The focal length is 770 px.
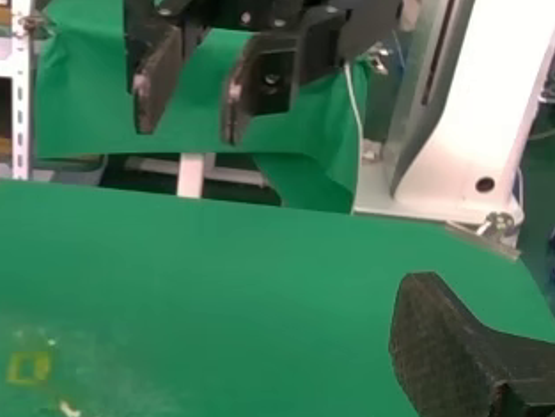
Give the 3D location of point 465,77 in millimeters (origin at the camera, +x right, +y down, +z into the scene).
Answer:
(439, -318, 2061)

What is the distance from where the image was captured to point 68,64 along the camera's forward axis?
1.35 meters

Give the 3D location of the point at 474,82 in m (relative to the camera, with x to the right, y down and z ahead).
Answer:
(0.460, -0.305, 2.068)

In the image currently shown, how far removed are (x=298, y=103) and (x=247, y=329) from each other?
0.84 m

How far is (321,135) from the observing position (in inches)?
57.36

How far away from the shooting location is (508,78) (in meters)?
2.06

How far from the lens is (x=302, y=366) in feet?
2.07

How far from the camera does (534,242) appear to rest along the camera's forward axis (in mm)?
2702

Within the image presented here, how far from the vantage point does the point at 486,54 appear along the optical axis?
2.03 metres

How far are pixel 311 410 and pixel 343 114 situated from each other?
88.2 centimetres

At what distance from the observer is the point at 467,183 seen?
220.9 centimetres

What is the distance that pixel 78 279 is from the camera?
67.1 cm

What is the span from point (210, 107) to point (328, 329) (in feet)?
2.69

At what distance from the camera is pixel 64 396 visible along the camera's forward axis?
1.781 feet

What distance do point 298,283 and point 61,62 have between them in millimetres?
811

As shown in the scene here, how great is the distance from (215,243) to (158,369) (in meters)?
0.20

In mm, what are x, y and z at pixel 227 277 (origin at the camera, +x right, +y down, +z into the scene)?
(-47, 64, 716)
